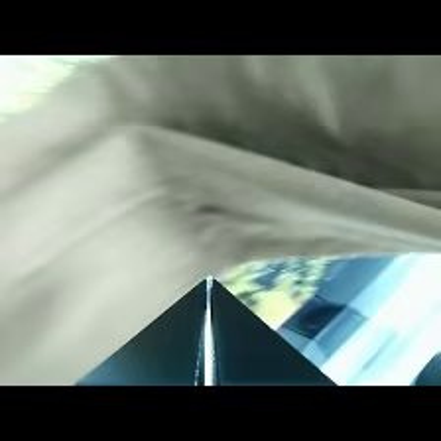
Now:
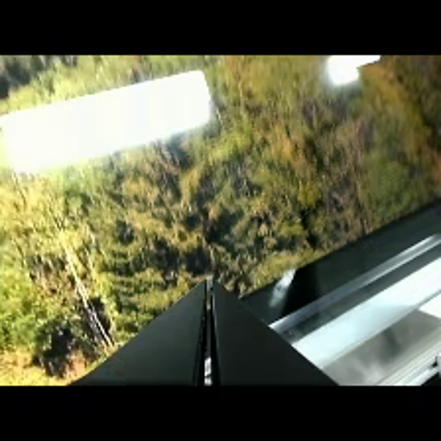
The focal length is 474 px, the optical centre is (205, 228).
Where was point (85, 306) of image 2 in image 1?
out of view
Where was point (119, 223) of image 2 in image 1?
out of view
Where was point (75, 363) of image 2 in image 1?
out of view
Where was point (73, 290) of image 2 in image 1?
out of view
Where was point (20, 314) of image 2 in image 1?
out of view
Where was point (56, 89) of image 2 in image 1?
out of view
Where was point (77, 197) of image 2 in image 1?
out of view
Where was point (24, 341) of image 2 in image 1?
out of view
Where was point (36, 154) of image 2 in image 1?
out of view
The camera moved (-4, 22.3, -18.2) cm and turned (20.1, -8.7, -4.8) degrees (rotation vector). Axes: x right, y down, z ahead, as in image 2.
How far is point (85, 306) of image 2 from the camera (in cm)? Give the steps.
Match in image 1: out of view, so can't triangulate
Depth ≈ 40.8 cm
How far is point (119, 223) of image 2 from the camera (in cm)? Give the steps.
Match in image 1: out of view, so can't triangulate
Depth ≈ 42.2 cm
